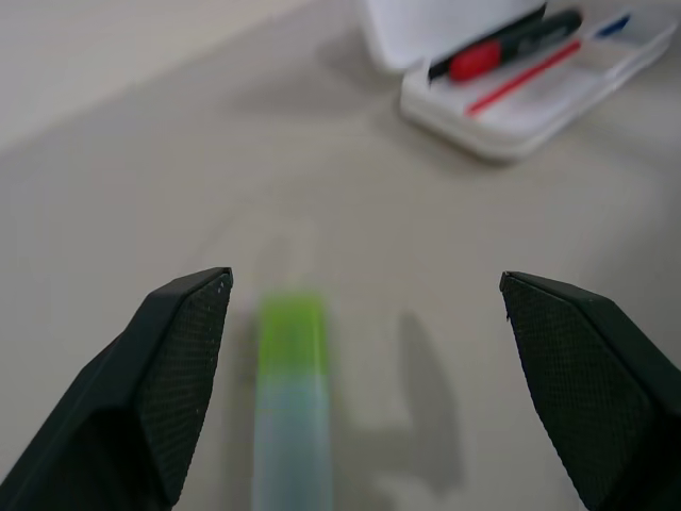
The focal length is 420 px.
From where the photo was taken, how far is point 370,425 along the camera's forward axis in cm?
13.8

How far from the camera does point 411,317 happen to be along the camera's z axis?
0.528 feet

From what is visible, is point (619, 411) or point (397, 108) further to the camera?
point (397, 108)

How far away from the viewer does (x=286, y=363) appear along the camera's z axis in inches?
5.54

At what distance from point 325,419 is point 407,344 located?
0.134ft

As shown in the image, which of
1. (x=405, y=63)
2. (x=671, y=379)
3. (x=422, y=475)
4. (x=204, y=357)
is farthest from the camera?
(x=405, y=63)

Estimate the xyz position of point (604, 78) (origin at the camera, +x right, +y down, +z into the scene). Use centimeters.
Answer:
(15.2, -10.2, 23.7)

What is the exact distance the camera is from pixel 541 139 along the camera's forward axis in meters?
0.214

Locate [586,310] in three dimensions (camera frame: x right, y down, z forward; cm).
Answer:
(4.2, 0.9, 7.2)

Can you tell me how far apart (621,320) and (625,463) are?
22 mm

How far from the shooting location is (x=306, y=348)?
0.146m

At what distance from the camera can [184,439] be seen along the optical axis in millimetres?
71

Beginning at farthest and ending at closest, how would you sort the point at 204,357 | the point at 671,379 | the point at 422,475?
the point at 422,475 > the point at 204,357 > the point at 671,379

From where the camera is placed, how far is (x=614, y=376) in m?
0.063

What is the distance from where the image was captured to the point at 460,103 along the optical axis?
9.74 inches

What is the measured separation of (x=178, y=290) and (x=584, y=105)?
0.802 feet

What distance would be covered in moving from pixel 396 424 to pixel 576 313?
0.271 feet

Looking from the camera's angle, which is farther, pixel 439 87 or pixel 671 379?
pixel 439 87

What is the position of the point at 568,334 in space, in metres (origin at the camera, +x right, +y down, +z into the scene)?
(0.041, 0.014, 0.074)

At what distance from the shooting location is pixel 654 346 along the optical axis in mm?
65

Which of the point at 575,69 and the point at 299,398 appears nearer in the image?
the point at 299,398
